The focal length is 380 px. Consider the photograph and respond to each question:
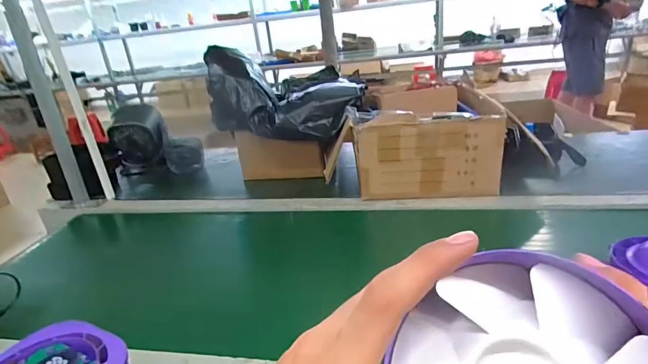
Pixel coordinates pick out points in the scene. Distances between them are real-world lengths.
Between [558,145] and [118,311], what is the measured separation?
40.87 inches

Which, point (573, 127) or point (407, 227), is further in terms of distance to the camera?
point (573, 127)

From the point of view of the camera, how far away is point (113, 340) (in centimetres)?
39.1

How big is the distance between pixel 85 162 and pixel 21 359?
2.158 feet

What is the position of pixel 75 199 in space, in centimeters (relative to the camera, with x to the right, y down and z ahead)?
(-61.8, 4.4, 94.7)

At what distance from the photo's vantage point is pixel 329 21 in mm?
2310

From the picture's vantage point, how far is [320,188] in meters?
1.047

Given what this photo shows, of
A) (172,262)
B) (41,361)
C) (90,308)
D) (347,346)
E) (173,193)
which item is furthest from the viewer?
(173,193)

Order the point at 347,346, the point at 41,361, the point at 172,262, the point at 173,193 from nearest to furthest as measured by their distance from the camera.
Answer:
the point at 347,346 < the point at 41,361 < the point at 172,262 < the point at 173,193

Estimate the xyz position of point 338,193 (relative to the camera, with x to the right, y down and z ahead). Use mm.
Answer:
(39, 31, 1053)

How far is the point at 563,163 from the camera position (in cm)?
87.7

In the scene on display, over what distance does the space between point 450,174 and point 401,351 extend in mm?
639

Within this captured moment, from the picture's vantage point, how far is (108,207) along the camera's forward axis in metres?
0.931

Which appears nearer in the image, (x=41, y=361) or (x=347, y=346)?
(x=347, y=346)

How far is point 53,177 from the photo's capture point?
0.940m

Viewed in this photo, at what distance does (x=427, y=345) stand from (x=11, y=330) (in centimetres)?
67.1

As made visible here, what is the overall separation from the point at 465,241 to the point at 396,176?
63.9 centimetres

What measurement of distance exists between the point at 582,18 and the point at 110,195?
2599 millimetres

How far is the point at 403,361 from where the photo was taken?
0.181m

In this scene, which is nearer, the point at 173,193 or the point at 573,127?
the point at 173,193

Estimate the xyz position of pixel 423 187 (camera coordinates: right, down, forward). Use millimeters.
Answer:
(207, 12, 795)

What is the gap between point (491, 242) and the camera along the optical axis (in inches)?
31.31

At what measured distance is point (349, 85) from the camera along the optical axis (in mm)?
911
